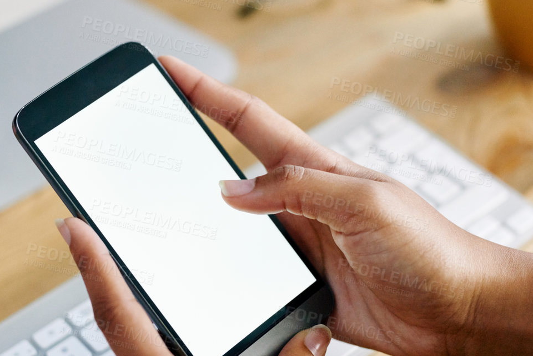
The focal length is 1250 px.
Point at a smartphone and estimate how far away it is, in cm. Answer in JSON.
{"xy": [174, 215], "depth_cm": 52.4}
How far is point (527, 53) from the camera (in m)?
0.664
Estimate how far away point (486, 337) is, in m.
0.526
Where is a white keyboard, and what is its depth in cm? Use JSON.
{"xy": [428, 180], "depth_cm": 59.5}
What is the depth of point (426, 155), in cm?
60.7
